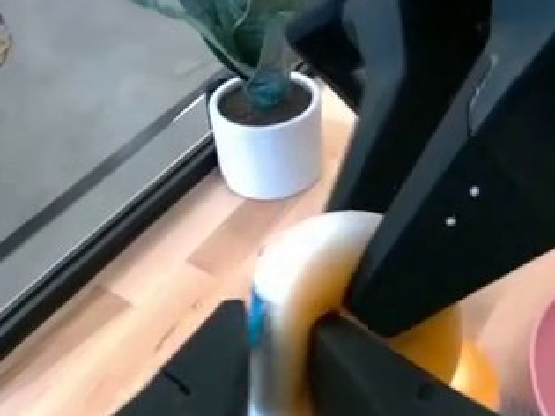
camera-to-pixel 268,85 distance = 0.452m
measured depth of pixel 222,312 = 0.100m
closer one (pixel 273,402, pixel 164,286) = Pixel 273,402
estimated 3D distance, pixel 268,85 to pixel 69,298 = 0.229m
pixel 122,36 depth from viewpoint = 2.894m
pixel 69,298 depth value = 0.435m
